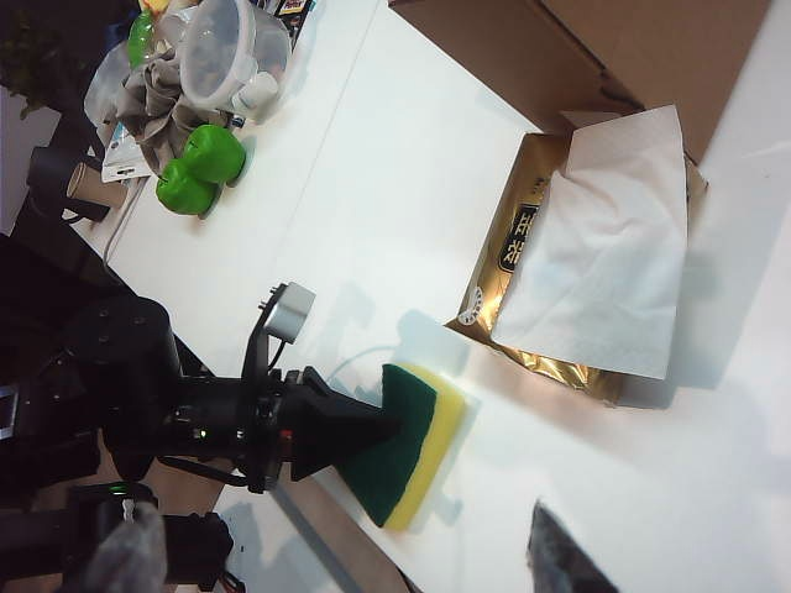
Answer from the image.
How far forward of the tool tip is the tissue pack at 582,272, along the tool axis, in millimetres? Around 191 millimetres to go.
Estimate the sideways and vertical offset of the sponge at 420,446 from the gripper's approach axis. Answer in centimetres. Go 1.7 centimetres right and 21.7 centimetres down.
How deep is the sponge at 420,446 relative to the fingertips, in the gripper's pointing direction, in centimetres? That'd be 22.1 centimetres.
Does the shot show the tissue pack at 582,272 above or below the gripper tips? The tissue pack at 582,272 appears above the gripper tips in the shot.
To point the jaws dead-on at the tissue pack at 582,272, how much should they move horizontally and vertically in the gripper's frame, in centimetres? You'd move 9.7 centimetres right and 5.9 centimetres down.
